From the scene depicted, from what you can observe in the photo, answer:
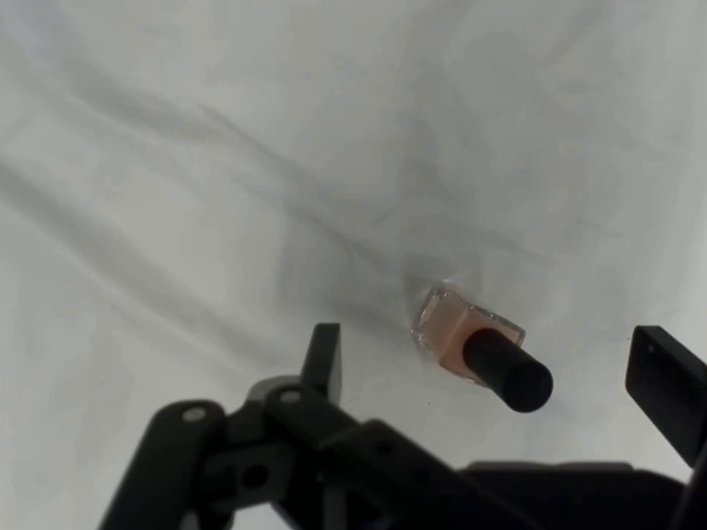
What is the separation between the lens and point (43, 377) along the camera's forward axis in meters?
0.222

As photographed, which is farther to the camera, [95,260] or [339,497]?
[95,260]

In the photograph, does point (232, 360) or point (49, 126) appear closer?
point (49, 126)

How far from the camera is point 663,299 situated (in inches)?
10.18

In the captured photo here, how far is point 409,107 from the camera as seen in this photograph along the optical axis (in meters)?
0.222

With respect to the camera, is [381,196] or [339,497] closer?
[339,497]

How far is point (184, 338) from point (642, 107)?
0.224 m

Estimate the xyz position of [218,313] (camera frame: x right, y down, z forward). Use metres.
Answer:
(-0.056, 0.020, 0.227)

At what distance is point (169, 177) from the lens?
21.4cm

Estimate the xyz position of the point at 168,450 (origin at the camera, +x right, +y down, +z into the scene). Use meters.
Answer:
(-0.033, 0.033, 0.099)

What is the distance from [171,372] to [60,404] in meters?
0.044

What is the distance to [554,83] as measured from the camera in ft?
0.750

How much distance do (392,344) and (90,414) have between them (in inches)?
5.05

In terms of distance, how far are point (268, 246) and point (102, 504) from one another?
131mm

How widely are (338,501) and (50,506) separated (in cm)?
19.4

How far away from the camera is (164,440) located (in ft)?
0.332

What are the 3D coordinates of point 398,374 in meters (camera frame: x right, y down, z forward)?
(0.020, 0.050, 0.244)

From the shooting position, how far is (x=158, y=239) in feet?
0.717

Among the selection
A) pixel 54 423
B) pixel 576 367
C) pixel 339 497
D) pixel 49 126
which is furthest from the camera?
pixel 576 367

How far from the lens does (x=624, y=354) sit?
26.1cm

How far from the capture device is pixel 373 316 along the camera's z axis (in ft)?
0.780

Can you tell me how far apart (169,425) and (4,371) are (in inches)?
6.00

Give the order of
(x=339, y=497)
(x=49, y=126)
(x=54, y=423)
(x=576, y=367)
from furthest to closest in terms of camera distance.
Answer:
(x=576, y=367)
(x=54, y=423)
(x=49, y=126)
(x=339, y=497)
